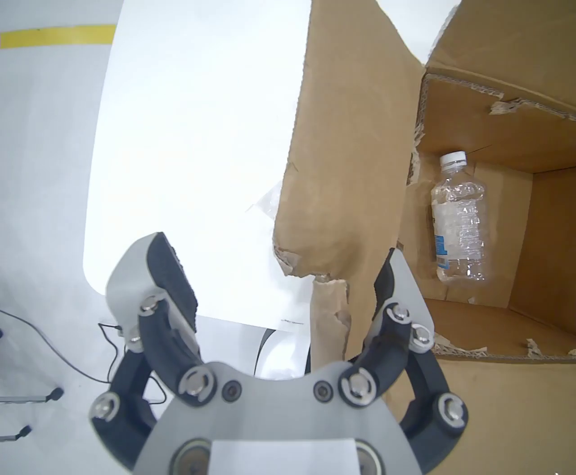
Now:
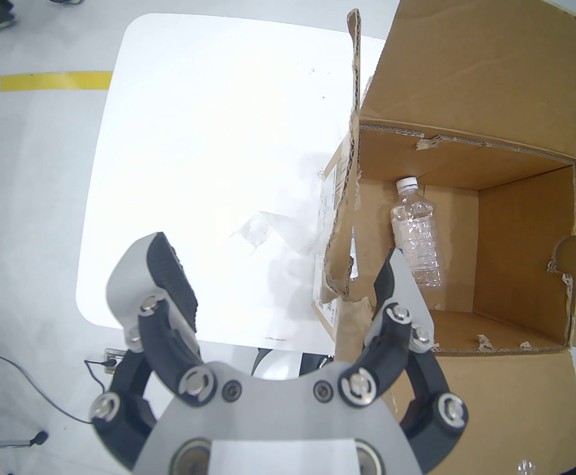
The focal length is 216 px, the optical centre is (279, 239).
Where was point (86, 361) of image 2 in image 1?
[100, 324]
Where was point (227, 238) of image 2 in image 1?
[243, 211]
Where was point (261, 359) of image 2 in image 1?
[270, 334]
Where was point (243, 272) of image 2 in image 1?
[260, 250]
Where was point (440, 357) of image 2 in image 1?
[485, 363]
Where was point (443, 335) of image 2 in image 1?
[486, 335]
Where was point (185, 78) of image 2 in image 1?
[200, 19]
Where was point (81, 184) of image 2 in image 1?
[90, 147]
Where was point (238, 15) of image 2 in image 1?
out of view
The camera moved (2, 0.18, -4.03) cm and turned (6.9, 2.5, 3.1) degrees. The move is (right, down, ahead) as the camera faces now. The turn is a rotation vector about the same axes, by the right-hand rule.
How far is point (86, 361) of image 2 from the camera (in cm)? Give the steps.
In image 1: (100, 324)
Lens distortion: too large to triangulate
Estimated depth: about 93.3 cm
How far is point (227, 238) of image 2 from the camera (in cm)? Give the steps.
In image 1: (243, 211)
Lens distortion: small
Corrected for the turn = (243, 211) rotated by (-6.9, -2.5, -3.1) degrees = (233, 239)
Shift in x = 233 - 227 = 6 px, too small to triangulate
Estimated depth: about 37.0 cm
